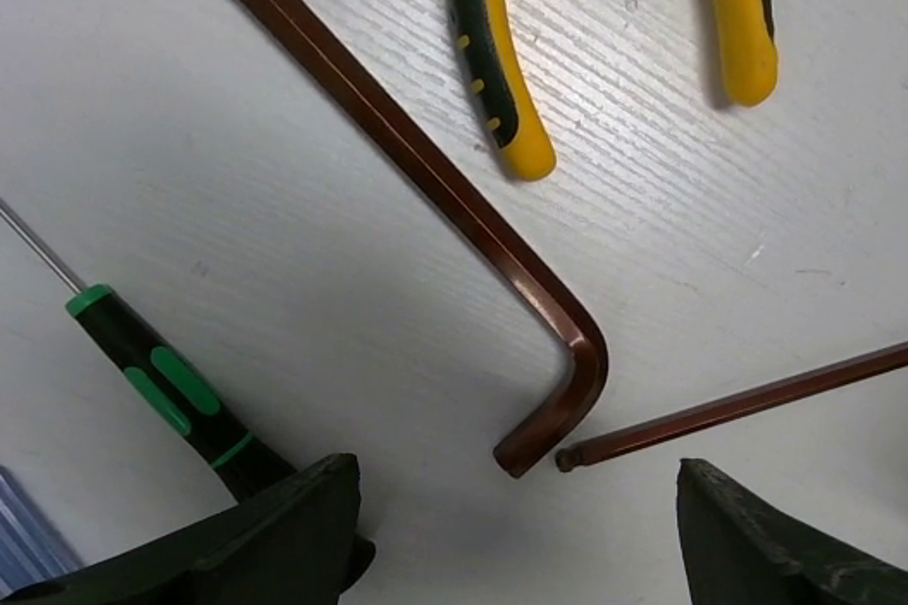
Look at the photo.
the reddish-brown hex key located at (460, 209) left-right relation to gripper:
left
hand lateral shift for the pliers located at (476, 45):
left 0.9 cm
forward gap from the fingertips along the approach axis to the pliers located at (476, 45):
7.2 cm
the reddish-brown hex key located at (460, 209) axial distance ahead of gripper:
5.8 cm
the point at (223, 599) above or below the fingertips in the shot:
below
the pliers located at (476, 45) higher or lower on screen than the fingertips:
higher
